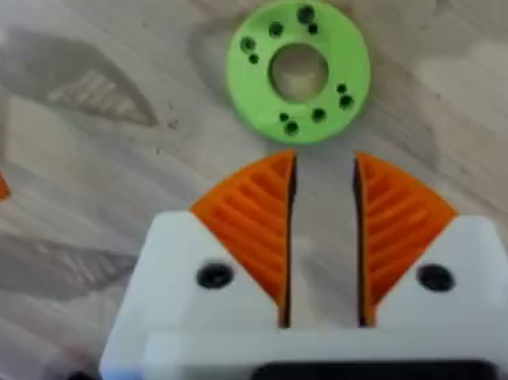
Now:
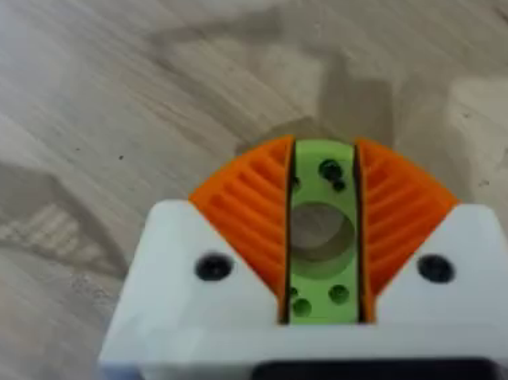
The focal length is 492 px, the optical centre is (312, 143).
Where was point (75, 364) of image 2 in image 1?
[120, 199]
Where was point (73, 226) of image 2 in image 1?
[110, 86]
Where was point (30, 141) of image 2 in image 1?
[72, 18]
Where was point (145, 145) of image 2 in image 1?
[163, 15]
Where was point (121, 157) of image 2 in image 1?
[145, 26]
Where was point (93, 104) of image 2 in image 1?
out of view
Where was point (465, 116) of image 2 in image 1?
out of view
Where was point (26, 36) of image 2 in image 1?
out of view
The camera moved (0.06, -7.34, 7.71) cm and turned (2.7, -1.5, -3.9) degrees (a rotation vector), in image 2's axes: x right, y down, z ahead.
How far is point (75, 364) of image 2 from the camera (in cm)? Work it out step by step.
In image 1: (120, 199)
Lens distortion: small
Corrected for the turn = (120, 199) rotated by (-2.7, 1.5, 3.9) degrees = (129, 209)
Parallax in y = 209 - 364 = -155 px
Pixels from centre = 209 - 143 = 66 px
Depth = (focal length * move down - pixels from centre * move ahead) / parallax = (492 * (-7.34) - 66 * 7.71) / (-155) = (-3611.28 - 508.86) / (-155) = -4120.14 / (-155) = 26.6 cm
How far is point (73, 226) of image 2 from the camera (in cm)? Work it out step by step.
In image 1: (110, 86)
Lens distortion: small
Corrected for the turn = (110, 86) rotated by (-2.7, 1.5, 3.9) degrees = (129, 97)
Parallax in y = 97 - 226 = -129 px
Pixels from centre = 97 - 143 = -46 px
Depth = (focal length * move down - pixels from centre * move ahead) / parallax = (492 * (-7.34) - (-46) * 7.71) / (-129) = (-3611.28 - (-354.66)) / (-129) = -3256.62 / (-129) = 25.2 cm
